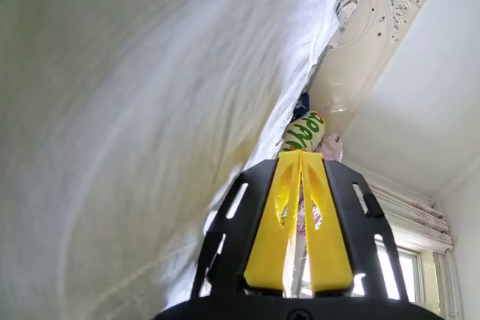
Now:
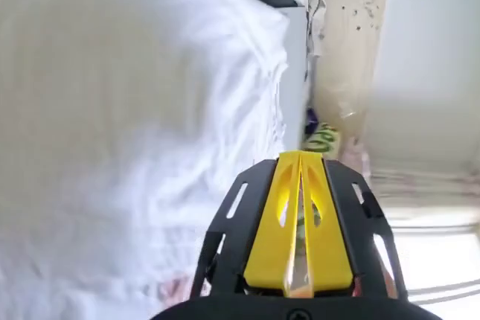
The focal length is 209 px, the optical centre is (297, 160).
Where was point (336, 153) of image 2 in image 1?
[315, 144]
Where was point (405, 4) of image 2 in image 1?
[431, 30]
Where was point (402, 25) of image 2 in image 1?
[420, 47]
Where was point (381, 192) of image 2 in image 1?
hidden
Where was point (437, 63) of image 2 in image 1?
[438, 94]
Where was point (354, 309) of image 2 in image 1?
on the gripper
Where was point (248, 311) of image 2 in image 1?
on the gripper
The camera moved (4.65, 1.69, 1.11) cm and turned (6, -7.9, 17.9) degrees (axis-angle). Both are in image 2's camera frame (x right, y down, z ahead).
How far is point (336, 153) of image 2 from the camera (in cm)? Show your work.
In image 1: (315, 144)
Lens distortion: small
Corrected for the turn = (315, 144) rotated by (-6, 7.9, -17.9) degrees = (341, 156)
Parallax in x = 341 - 336 = 5 px, too small to triangulate
Estimated depth ~ 174.1 cm
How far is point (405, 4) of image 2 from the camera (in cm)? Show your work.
In image 1: (431, 30)
Lens distortion: too large to triangulate
Estimated depth ~ 145.4 cm
